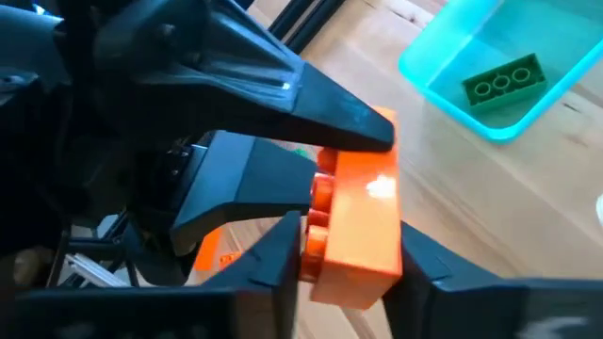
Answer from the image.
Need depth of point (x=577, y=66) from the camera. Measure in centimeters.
25.3 cm or so.
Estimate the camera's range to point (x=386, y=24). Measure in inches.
It's about 15.6 in away.
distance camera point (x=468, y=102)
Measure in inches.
Point (x=468, y=102) sits about 12.3 in away.
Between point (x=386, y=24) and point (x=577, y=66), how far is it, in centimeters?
~21.5 cm
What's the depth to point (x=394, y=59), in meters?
About 0.378 m.
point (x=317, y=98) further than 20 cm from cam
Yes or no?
No
